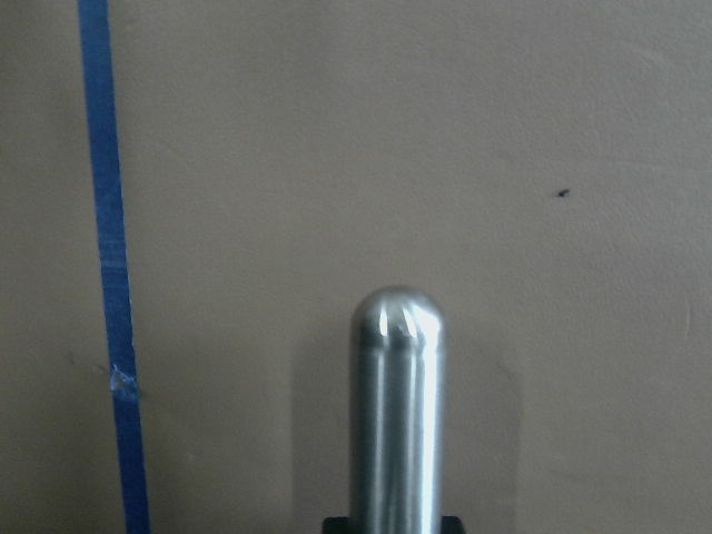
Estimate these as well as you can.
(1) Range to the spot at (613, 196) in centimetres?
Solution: roughly 14.0 cm
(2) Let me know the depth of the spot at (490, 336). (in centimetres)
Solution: roughly 15.2 cm
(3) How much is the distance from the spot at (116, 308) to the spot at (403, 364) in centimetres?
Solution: roughly 9.6 cm
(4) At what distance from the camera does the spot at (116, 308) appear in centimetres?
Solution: roughly 17.0 cm
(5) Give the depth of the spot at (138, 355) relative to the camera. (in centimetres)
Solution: roughly 17.2 cm
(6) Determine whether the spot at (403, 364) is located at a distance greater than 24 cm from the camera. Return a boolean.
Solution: false
